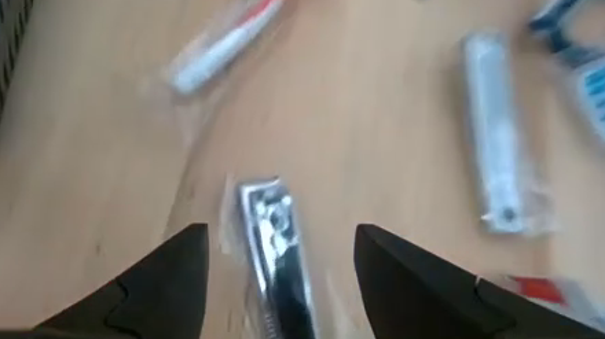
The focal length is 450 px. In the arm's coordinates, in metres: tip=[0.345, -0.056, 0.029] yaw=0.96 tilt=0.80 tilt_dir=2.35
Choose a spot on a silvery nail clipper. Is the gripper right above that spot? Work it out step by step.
Silvery nail clipper: at (278, 293)
Spot straight below the gripper: (255, 277)
Error right in the picture ~ 0.008 m
Error up in the picture ~ -0.004 m
Picture right, in the arm's axes = (cos(yaw), sin(yaw)) = (cos(0.96), sin(0.96)) = (0.574, 0.819)
Picture up, in the arm's axes = (-sin(yaw), cos(yaw)) = (-0.819, 0.574)
Move = error right * picture right + error up * picture up = 0.008 * (0.574, 0.819) + (-0.004) * (-0.819, 0.574) = (0.008, 0.004) m
Goal = tip + move = (0.345, -0.056) + (0.008, 0.004) = (0.353, -0.052) m
Length of the move = sqrt(0.008**2 + 0.004**2) = 0.009 m
Lined up (within 0.02 m)? 0.009 < 0.02, so yes
